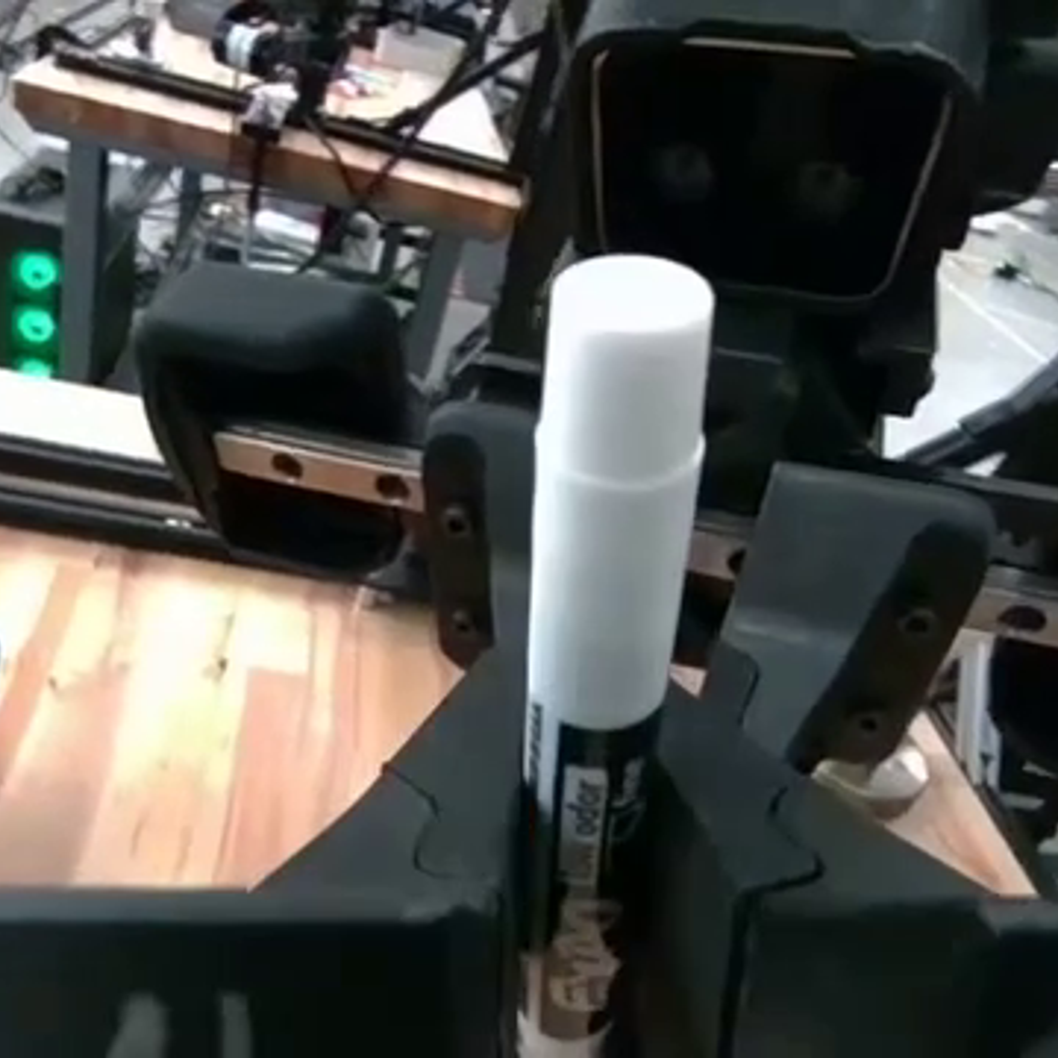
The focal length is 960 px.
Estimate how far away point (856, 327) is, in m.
0.147
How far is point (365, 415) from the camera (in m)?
0.170
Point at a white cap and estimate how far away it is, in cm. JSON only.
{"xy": [630, 307], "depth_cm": 5.8}
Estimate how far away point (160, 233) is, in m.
2.510
